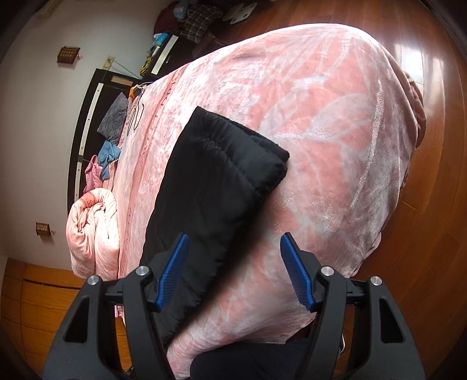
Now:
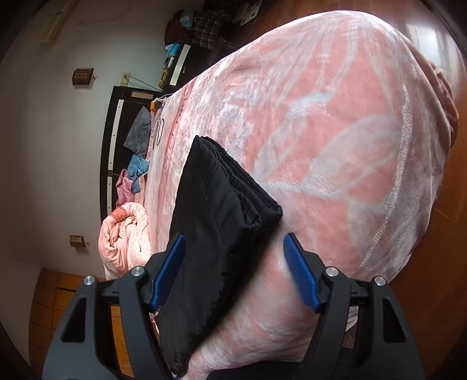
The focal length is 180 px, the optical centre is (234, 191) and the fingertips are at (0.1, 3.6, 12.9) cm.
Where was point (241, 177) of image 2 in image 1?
[250, 131]
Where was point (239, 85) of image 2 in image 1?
[241, 69]
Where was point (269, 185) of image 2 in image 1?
[276, 136]
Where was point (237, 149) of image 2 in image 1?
[241, 115]
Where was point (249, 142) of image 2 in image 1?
[255, 108]
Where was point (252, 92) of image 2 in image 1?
[258, 73]
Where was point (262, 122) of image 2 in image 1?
[268, 93]
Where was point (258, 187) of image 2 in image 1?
[266, 138]
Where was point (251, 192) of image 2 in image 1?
[264, 140]
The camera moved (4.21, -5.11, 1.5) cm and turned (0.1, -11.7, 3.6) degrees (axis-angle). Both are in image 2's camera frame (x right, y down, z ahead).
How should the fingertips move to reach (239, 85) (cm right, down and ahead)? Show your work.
Same point in image 1: (241, 69)
Lens distortion: noticeable, but triangulation still works here
Without the rotation = (241, 69) rotated by (-0.1, 11.7, -3.6) degrees = (271, 65)
Parallax in x = 271 - 239 = 32 px
Pixels from centre = 271 - 234 = 37 px
Depth = (focal length * move right - pixels from centre * move ahead) / parallax = (180 * 4.21 - 37 * 1.5) / 32 = (757.8 - 55.5) / 32 = 702.3 / 32 = 21.9 cm
Right of the camera ≈ 0.6 cm
Down from the camera ≈ -14.7 cm
Offset = (right, down, depth) - fingertips = (0.6, -14.7, 21.9) - (0.1, 3.6, 12.9) = (0.5, -18.3, 9.0) cm
Between the fingers? no
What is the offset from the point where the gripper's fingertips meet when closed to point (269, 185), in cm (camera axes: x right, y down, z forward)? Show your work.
Same point in image 1: (276, 136)
Lens distortion: too large to triangulate
Depth ≈ 13.7 cm
Right of the camera = (x - centre x) * depth / focal length = (269 - 234) * 13.7 / 180 = 2.7 cm
Down from the camera = (y - centre y) * depth / focal length = (185 - 191) * 13.7 / 180 = -0.5 cm
Offset = (right, down, depth) - fingertips = (2.7, -0.5, 13.7) - (0.1, 3.6, 12.9) = (2.6, -4.1, 0.8) cm
Between the fingers? no
